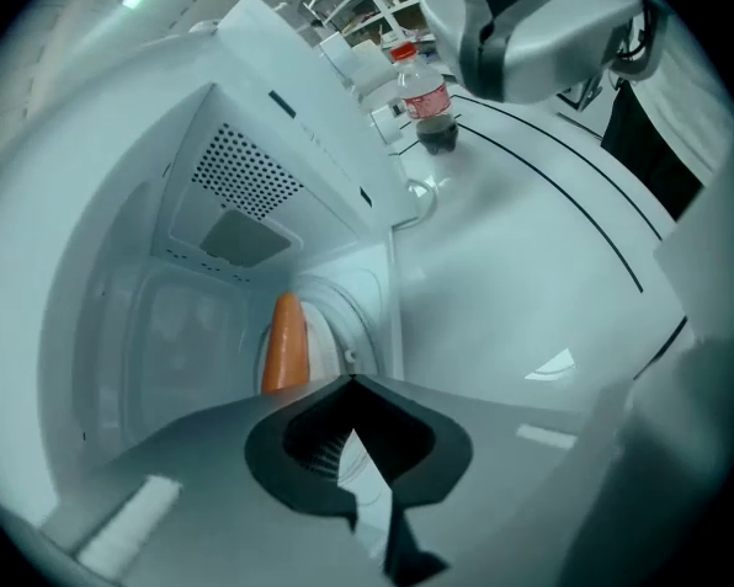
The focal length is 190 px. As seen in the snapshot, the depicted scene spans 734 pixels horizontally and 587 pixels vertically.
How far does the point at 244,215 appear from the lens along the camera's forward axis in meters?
0.13

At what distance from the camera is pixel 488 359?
14.8 centimetres

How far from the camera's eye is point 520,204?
0.16 meters

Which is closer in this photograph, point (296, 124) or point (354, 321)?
point (296, 124)

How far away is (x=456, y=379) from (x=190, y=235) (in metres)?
0.30

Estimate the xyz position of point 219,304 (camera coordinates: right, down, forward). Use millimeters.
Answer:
(-239, 19, 254)

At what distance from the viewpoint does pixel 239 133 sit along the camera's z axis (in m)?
0.07

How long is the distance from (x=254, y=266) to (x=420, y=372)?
23.6cm

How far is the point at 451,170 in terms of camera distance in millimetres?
213

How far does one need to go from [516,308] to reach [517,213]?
104 mm

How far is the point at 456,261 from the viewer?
0.18 meters

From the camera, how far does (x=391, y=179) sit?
160mm

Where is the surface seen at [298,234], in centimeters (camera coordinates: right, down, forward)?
(-6.4, -5.6, 16.3)

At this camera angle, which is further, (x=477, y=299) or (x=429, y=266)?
(x=429, y=266)

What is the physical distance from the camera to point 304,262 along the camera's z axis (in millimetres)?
215

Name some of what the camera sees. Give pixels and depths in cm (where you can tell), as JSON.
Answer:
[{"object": "round glass plate", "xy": [326, 332]}, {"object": "orange carrot", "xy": [286, 345], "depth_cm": 14.8}]

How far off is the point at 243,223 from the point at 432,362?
21.9 centimetres
